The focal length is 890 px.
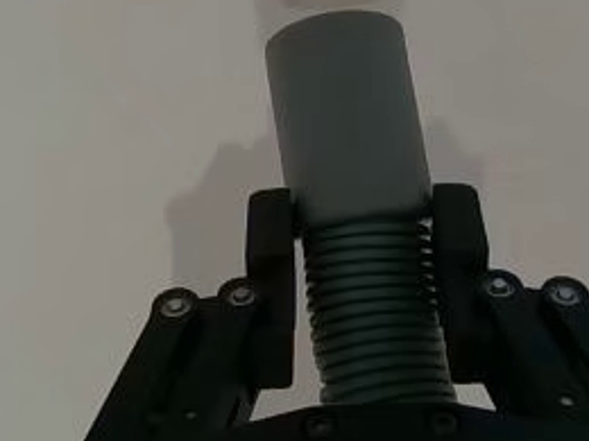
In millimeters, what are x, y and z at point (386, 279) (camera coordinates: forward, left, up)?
(154, -16, -10)

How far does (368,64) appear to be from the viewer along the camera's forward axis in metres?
0.162

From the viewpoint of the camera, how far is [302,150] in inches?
6.38

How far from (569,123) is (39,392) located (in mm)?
170

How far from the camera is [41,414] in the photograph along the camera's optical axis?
23.0 centimetres

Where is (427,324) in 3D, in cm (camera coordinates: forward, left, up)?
(15.4, -2.3, -1.7)

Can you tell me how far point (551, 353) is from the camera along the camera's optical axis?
5.32 inches

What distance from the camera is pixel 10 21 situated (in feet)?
0.776

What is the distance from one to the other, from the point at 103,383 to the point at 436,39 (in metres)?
0.135

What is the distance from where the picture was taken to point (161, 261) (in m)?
0.240

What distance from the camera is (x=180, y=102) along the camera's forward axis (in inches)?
9.63

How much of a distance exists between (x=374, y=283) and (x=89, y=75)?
121mm

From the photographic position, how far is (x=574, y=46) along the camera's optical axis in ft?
0.897

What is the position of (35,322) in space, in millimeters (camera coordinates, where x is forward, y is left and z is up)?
(231, 65, -25)

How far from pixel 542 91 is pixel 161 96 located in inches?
4.55

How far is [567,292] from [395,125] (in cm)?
4.2

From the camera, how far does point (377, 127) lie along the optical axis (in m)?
0.160

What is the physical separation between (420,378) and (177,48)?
13.1 centimetres
